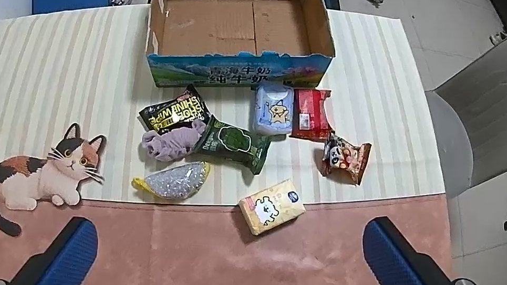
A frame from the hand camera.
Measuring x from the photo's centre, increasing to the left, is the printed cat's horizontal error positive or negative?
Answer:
Positive
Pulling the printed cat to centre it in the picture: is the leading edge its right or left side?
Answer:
Right
